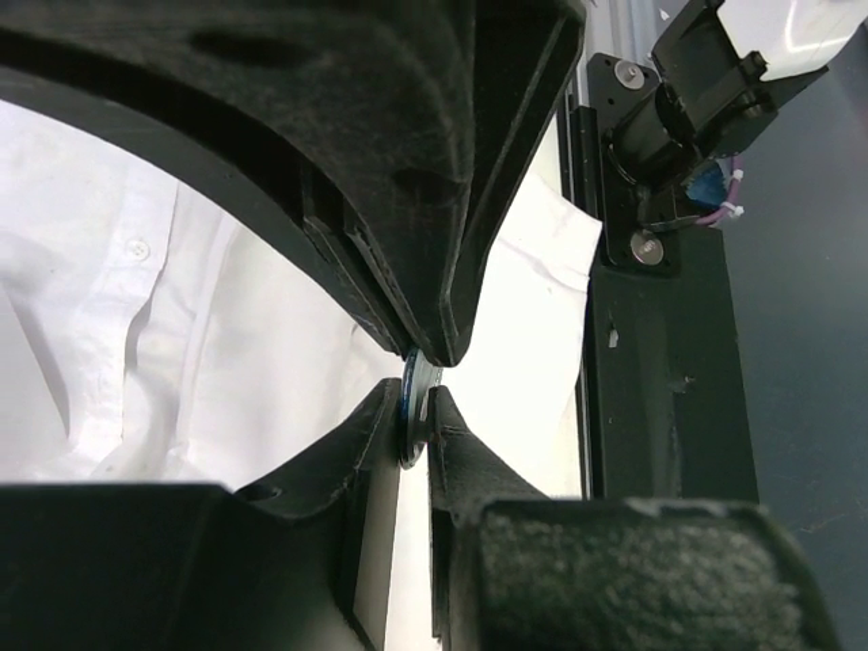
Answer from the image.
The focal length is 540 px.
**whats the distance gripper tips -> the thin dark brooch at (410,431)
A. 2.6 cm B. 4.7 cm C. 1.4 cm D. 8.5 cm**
B. 4.7 cm

